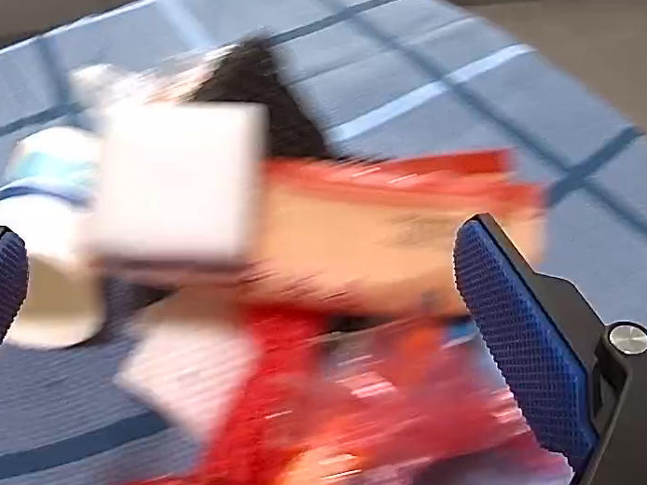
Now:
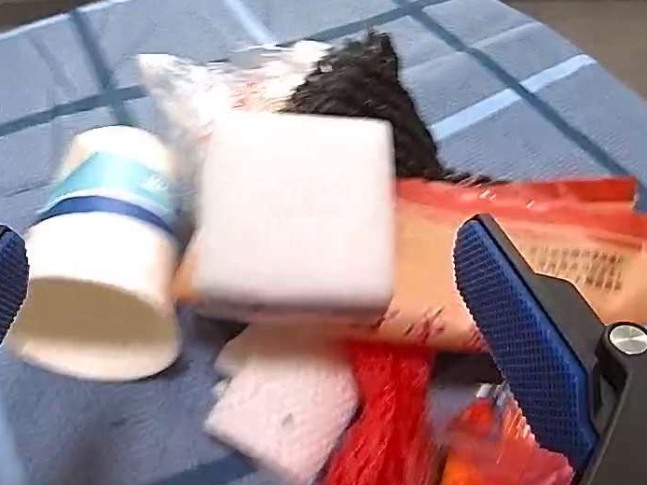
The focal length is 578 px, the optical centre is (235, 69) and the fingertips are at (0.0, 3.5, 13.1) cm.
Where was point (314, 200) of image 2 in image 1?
[189, 174]
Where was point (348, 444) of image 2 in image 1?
[240, 397]
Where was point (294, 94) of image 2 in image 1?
[199, 88]
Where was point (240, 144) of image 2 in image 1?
[131, 130]
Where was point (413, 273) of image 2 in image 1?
[293, 241]
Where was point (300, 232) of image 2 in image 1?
[174, 202]
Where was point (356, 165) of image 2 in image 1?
[227, 142]
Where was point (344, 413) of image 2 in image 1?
[239, 369]
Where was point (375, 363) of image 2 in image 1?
[266, 324]
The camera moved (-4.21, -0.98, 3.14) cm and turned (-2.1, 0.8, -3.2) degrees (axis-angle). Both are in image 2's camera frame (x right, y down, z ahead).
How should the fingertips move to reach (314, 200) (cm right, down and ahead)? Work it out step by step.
In image 1: (189, 174)
Lens distortion: small
With the camera's turn undone = (189, 174) rotated by (2.1, -0.8, 3.2) degrees = (176, 149)
Disparity in x = 176 - 314 = -138 px
Pixels from centre = 176 - 235 = -59 px
Depth = (focal length * move right - pixels from centre * move ahead) / disparity = (578 * (-4.21) - (-59) * 3.14) / (-138) = (-2433.38 - (-185.26)) / (-138) = -2248.12 / (-138) = 16.3 cm
Right of the camera ~ 2.3 cm
Down from the camera ~ 3.8 cm
From the fingertips = (right, down, depth) - fingertips = (2.3, 3.8, 16.3) - (0.0, 3.5, 13.1) = (2.3, 0.3, 3.2) cm
Between the fingers? no
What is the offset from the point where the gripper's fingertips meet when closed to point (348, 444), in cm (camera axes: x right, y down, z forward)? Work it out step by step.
In image 1: (240, 397)
Lens distortion: too large to triangulate
Depth ~ 14.7 cm
Right of the camera ~ 3.5 cm
Down from the camera ~ 11.4 cm
From the fingertips = (right, down, depth) - fingertips = (3.5, 11.4, 14.7) - (0.0, 3.5, 13.1) = (3.5, 7.9, 1.6) cm
Between the fingers? no
